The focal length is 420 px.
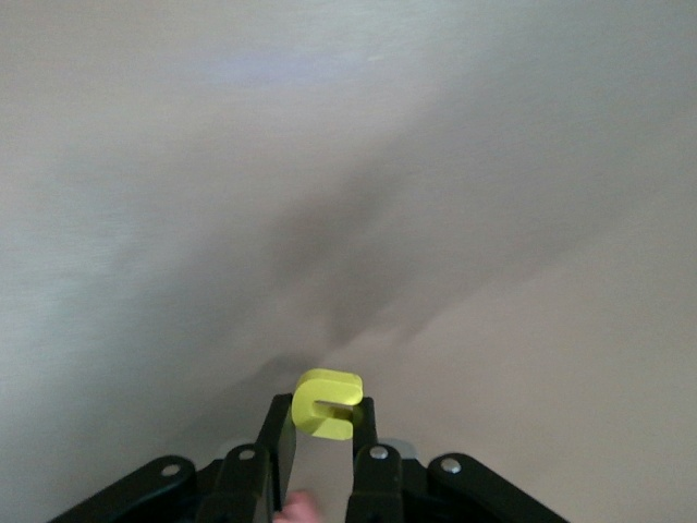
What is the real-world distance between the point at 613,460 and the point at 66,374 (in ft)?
0.981

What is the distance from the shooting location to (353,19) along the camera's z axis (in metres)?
0.153

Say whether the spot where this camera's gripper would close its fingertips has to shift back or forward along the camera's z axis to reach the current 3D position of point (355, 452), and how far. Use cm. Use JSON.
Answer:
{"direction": "back", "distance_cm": 4.0}

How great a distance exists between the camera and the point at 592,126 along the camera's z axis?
179 millimetres

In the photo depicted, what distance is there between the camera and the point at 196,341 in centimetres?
18.9

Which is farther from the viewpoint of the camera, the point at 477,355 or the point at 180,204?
the point at 477,355

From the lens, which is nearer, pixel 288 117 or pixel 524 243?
pixel 288 117

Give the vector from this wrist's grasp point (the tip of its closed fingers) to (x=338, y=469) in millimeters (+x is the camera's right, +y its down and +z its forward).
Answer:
(4, 50, 61)

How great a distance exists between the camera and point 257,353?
19.5cm

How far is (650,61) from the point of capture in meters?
0.172

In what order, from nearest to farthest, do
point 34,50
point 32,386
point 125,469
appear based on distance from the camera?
point 34,50
point 32,386
point 125,469

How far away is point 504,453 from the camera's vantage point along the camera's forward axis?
0.775ft

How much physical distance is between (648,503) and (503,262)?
20.9 cm

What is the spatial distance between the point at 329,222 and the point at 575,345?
0.473 ft

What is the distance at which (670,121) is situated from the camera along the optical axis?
18.2cm

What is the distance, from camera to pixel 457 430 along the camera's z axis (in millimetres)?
226

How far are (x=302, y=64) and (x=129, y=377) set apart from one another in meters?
0.155

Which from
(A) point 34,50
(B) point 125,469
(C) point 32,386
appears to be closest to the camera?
(A) point 34,50

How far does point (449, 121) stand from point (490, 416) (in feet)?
0.507

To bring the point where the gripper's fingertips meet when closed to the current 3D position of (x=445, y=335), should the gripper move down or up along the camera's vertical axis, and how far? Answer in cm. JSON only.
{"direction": "up", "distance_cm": 2.5}

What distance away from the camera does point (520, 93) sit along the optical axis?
0.170 metres

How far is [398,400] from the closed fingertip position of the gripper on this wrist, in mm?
62

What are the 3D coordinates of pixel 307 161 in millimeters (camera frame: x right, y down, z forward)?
(-17, -41, 168)

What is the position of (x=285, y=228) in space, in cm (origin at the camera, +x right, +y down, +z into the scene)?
(-2.7, -1.5, 17.6)

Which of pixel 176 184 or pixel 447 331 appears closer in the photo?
pixel 176 184

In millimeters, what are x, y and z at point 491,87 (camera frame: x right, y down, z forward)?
(56, -70, 168)

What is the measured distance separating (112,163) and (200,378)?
101 millimetres
